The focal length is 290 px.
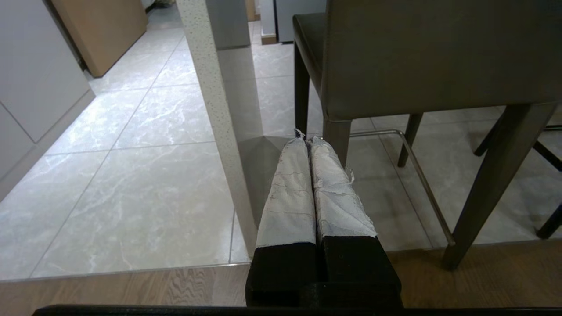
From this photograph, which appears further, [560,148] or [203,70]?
[560,148]

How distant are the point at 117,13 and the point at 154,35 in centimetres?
36.3

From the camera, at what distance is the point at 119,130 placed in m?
1.414

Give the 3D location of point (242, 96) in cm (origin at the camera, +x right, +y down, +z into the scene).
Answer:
(-9.1, -15.2, 67.8)

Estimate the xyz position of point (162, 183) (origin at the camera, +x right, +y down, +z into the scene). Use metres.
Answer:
(-0.460, 0.090, 1.111)

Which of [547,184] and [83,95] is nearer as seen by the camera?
[547,184]

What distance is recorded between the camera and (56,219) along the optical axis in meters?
1.012

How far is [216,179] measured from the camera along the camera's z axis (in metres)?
1.110

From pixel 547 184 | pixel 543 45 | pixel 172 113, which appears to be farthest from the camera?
pixel 172 113

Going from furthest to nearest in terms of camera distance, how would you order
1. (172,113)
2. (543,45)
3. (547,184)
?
(172,113)
(547,184)
(543,45)

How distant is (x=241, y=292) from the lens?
0.778 metres

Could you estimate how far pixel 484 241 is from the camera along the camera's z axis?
844 millimetres

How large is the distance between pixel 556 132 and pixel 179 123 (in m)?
1.689

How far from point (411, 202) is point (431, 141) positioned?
1.222 feet

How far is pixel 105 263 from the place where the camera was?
869mm

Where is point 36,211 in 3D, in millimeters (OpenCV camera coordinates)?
(-903, 189, 1048)

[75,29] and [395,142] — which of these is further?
[75,29]

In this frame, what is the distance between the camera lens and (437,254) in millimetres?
825

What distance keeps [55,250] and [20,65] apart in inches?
34.43

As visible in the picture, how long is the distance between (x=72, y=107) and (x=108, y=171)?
0.605m

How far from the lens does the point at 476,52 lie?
1.251 feet

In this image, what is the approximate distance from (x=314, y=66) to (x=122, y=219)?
857 millimetres

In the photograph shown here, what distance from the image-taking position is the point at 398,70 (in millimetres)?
392
